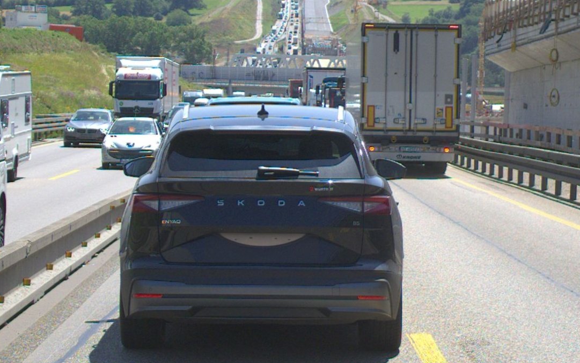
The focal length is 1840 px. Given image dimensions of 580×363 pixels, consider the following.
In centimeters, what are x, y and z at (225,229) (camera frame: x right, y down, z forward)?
(-38, 28, 1087)

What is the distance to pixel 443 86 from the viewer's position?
47.5m

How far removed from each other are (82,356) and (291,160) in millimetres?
2122

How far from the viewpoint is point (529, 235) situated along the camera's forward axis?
81.4ft

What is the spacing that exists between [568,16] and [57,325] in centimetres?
4480

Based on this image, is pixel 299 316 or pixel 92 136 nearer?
pixel 299 316

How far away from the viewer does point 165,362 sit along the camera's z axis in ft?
37.3

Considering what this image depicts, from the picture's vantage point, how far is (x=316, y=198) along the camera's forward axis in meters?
10.8

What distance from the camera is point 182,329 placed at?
11.2m

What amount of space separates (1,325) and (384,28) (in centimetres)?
3576

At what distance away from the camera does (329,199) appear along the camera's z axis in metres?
10.8

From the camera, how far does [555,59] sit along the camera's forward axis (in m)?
66.9

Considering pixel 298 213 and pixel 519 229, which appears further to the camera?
pixel 519 229

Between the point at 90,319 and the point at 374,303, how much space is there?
3674 millimetres

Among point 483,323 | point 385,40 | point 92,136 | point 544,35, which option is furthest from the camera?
point 92,136

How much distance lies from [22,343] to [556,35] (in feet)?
162

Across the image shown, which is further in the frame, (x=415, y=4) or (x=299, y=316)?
(x=415, y=4)

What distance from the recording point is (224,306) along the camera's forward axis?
10833mm

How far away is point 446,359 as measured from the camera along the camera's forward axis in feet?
38.4

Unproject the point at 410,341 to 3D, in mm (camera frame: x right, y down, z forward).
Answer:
(745, 981, 11370)

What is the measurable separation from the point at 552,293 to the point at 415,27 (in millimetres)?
31258

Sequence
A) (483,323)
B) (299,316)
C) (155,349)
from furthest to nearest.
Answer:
(483,323), (155,349), (299,316)

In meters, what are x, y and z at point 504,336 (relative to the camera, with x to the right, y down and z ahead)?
(1.53, 1.10, 13.12)
